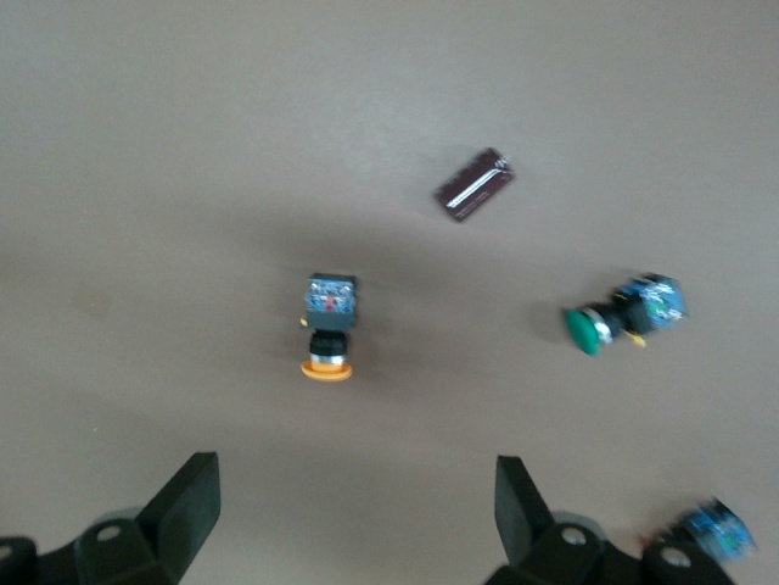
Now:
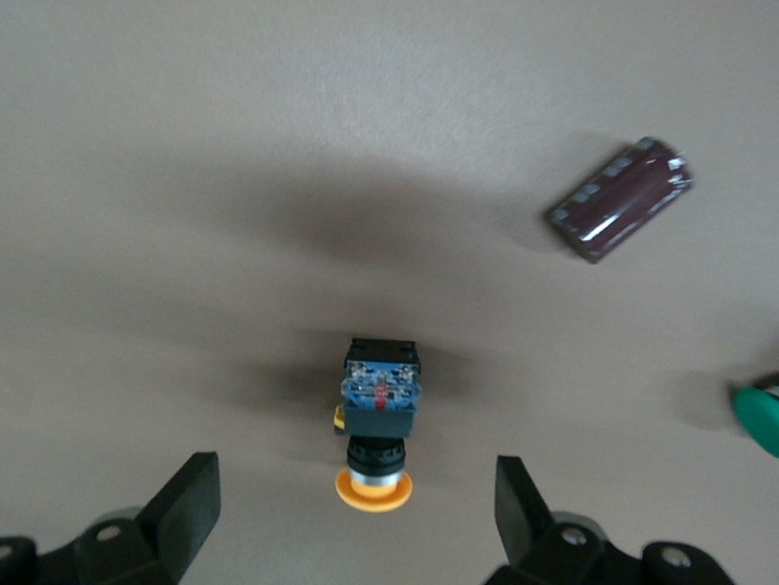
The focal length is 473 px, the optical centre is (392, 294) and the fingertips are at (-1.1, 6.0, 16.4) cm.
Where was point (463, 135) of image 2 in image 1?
[383, 145]
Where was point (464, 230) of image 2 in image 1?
[385, 203]
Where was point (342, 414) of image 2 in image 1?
[305, 316]
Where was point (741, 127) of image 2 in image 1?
[550, 141]
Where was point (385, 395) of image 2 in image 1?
[332, 301]
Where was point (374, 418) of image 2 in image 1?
[325, 317]
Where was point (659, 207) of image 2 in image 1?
[500, 190]
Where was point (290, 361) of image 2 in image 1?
[273, 287]
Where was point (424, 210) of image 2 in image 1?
[360, 190]
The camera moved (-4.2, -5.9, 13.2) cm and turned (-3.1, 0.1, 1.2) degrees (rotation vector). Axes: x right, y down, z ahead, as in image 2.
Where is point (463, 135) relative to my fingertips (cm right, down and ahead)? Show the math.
Same point in image 1: (383, 145)
Lens distortion: small
With the camera's turn undone = (383, 145) rotated by (3.1, -0.1, -1.2) degrees = (379, 117)
Parallax in x = 379 − 463 = -84 px
Pixels from centre = 379 − 392 = -13 px
Depth = (focal length × move right − pixels from centre × move ahead) ÷ parallax = (473 × (-4.2) − (-13) × 13.2) ÷ (-84) = (-1986.6 − (-171.6)) ÷ (-84) = -1815 ÷ (-84) = 21.6 cm
Right of the camera = (x − centre x) × depth ÷ focal length = (463 − 392) × 21.6 ÷ 473 = 3.2 cm
Down from the camera = (y − centre y) × depth ÷ focal length = (135 − 294) × 21.6 ÷ 473 = -7.3 cm
From the fingertips = (right, down, depth) − fingertips = (3.2, -7.3, 21.6) − (-1.1, 6.0, 16.4) = (4.3, -13.3, 5.2) cm
Is that point where the fingertips would close? no
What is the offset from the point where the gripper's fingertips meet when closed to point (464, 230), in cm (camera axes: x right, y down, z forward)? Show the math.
Same point in image 1: (385, 203)
Lens distortion: small
With the camera's turn undone = (385, 203) rotated by (3.1, -0.1, -1.2) degrees = (382, 176)
Parallax in x = 382 − 464 = -82 px
Pixels from centre = 382 − 392 = -10 px
Depth = (focal length × move right − pixels from centre × move ahead) ÷ parallax = (473 × (-4.2) − (-10) × 13.2) ÷ (-82) = (-1986.6 − (-132)) ÷ (-82) = -1854.6 ÷ (-82) = 22.6 cm
Right of the camera = (x − centre x) × depth ÷ focal length = (464 − 392) × 22.6 ÷ 473 = 3.4 cm
Down from the camera = (y − centre y) × depth ÷ focal length = (230 − 294) × 22.6 ÷ 473 = -3.1 cm
From the fingertips = (right, down, depth) − fingertips = (3.4, -3.1, 22.6) − (-1.1, 6.0, 16.4) = (4.5, -9.1, 6.2) cm
Is that point where the fingertips would close? no
